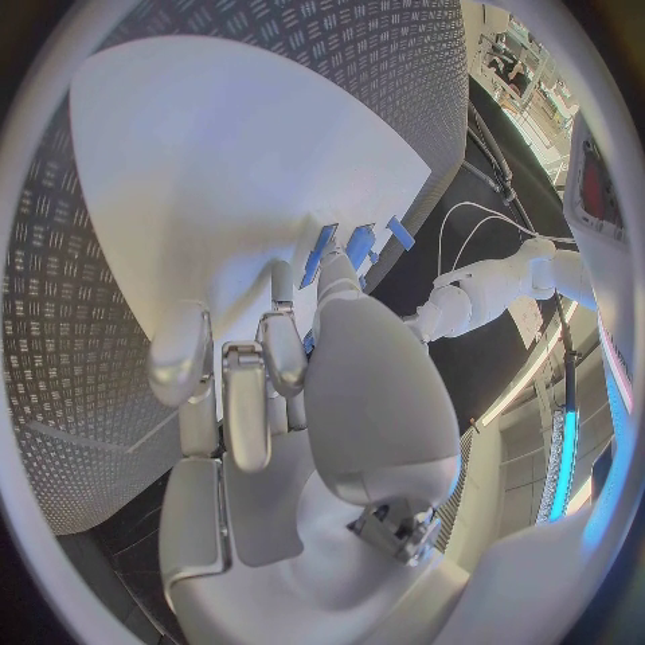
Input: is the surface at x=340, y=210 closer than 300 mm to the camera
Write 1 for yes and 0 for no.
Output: 1
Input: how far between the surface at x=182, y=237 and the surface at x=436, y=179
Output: approximately 458 mm
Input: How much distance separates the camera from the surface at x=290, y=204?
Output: approximately 96 mm
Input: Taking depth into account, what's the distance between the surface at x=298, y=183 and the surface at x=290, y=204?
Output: approximately 11 mm
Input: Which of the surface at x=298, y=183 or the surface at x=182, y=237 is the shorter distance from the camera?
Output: the surface at x=182, y=237
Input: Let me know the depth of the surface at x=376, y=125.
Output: approximately 92 mm
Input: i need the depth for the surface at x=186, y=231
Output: approximately 61 mm
